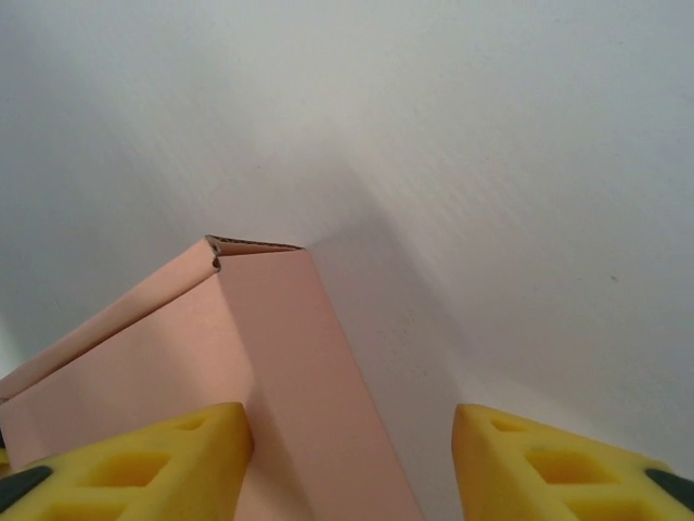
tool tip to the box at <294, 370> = 1.7 centimetres
